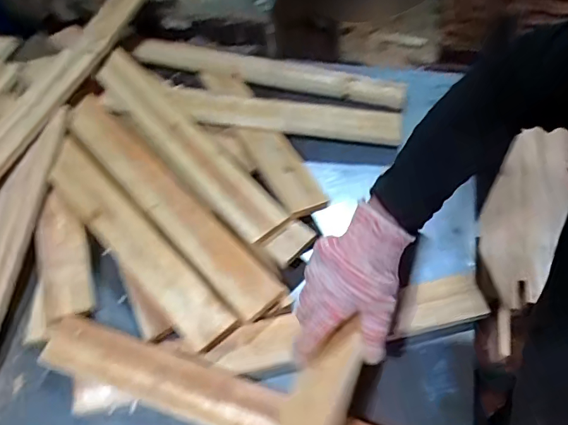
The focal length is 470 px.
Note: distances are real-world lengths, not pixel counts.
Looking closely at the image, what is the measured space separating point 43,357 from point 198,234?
0.236 m

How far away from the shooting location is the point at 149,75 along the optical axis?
2.809 feet

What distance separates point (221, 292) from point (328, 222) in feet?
0.809

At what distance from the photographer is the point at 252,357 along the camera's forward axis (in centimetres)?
57.6

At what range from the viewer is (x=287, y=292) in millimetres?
611

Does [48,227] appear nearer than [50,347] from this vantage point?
No

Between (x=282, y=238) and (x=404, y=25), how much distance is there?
1615mm

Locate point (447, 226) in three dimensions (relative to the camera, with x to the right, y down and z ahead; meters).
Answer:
(0.226, 0.019, 0.653)

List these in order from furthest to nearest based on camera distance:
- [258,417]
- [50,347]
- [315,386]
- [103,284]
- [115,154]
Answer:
[115,154] > [103,284] > [50,347] > [258,417] > [315,386]

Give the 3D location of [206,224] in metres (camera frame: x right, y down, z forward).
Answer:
(-0.105, 0.017, 0.639)

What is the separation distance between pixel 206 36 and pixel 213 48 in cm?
8.0

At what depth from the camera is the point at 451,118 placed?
447 millimetres

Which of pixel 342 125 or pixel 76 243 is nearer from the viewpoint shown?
pixel 76 243

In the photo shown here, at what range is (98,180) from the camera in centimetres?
69.0

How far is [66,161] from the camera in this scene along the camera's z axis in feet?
2.317

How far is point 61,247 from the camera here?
0.655 metres

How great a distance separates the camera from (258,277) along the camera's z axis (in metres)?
0.594

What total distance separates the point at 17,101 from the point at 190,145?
0.357 meters

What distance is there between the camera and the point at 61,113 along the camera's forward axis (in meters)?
0.702

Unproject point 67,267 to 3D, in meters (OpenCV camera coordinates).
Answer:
(-0.291, 0.074, 0.640)

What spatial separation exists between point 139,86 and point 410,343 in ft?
1.897

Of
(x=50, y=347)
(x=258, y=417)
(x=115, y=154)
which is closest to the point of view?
(x=258, y=417)

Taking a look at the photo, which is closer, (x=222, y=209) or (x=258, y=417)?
(x=258, y=417)
